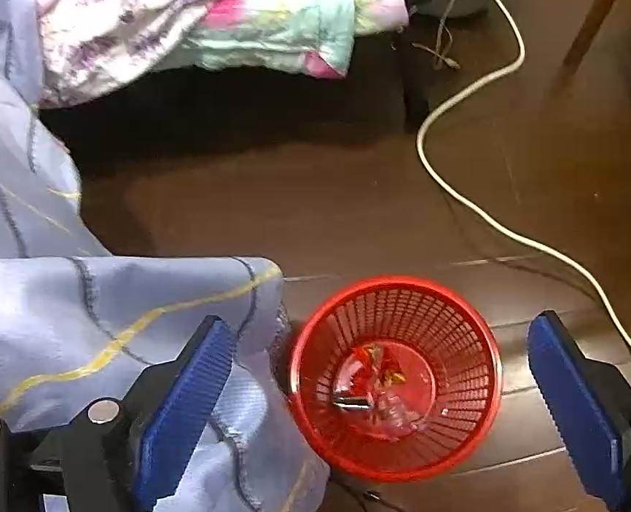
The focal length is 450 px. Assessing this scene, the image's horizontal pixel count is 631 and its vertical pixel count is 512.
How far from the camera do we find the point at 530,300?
611 millimetres

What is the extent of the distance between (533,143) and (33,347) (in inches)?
30.53

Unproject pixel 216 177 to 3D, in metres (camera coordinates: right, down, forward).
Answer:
(-0.164, -0.124, 0.713)

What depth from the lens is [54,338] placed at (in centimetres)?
15.0

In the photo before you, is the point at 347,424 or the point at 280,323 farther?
the point at 347,424

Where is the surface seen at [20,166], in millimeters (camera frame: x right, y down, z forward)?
(-244, -63, 305)

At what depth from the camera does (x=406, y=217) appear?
670 millimetres

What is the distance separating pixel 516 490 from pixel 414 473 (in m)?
0.26

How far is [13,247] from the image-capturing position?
177 mm

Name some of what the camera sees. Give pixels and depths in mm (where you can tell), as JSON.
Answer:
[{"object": "red basket", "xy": [396, 376], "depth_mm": 557}, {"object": "white cable", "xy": [448, 187]}]

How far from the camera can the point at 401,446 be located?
1.602 ft

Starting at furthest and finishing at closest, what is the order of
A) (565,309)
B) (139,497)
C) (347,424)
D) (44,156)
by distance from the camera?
(565,309)
(347,424)
(44,156)
(139,497)

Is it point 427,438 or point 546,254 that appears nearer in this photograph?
point 427,438

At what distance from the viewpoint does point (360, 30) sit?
479 millimetres

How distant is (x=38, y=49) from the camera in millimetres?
423

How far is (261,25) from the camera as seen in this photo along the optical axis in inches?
18.21

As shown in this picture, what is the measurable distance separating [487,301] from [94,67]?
0.62 meters

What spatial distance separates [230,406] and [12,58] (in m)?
0.47
